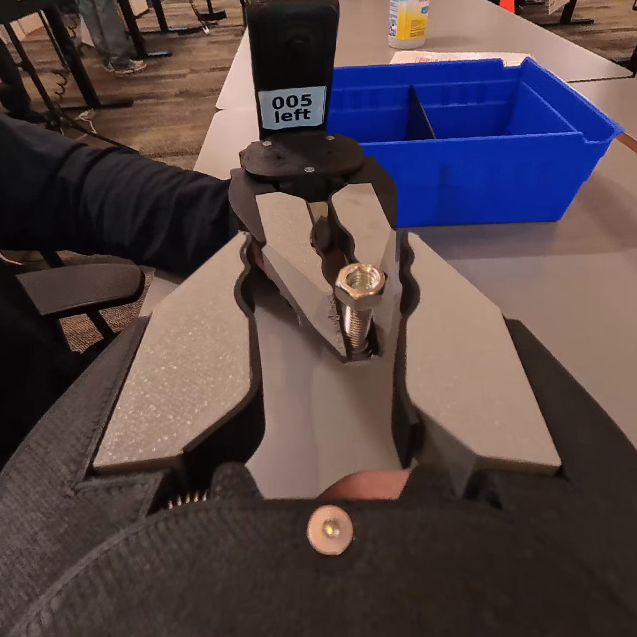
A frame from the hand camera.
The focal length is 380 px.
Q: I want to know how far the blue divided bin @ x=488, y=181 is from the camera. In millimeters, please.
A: 334
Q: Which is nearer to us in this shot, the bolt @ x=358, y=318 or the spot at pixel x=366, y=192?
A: bolt @ x=358, y=318
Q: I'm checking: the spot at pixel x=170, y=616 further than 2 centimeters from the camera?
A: Yes
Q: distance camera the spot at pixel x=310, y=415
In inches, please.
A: 10.7
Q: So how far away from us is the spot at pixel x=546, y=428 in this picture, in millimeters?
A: 69
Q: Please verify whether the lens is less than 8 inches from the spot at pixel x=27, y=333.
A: No
